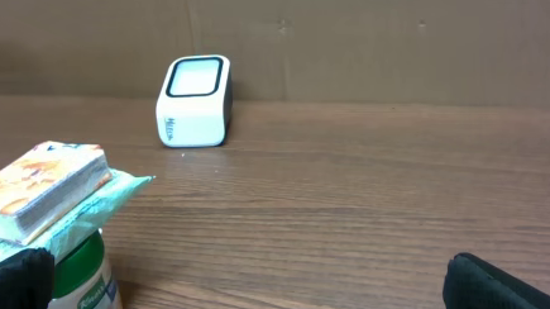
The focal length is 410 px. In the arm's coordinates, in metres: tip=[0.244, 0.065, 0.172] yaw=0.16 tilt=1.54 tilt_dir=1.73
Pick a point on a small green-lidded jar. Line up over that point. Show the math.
Small green-lidded jar: at (77, 288)
Going straight down, the gripper lands: below the image
Offset right in the image ≈ -0.122 m
Offset up in the image ≈ 0.116 m
Image right, in the arm's axes = (cos(yaw), sin(yaw)) = (cos(0.16), sin(0.16)) = (0.987, 0.159)
Image up, in the arm's axes = (-sin(yaw), cos(yaw)) = (-0.159, 0.987)
Move = offset right × image right + offset up × image up = -0.122 × (0.987, 0.159) + 0.116 × (-0.159, 0.987) = (-0.139, 0.095) m
New position = tip + move = (0.244, 0.065) + (-0.139, 0.095) = (0.105, 0.160) m
Length of the move = √((-0.139)² + 0.095²) = 0.168 m
Lined up to begin with (within 0.02 m)? 0.168 ≥ 0.02, so no
